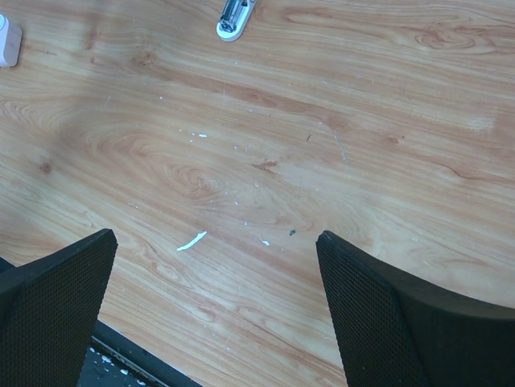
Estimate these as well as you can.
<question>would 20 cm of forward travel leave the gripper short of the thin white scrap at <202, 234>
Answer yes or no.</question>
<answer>No</answer>
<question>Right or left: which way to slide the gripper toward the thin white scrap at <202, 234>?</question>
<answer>It's left for the thin white scrap at <202, 234>.</answer>
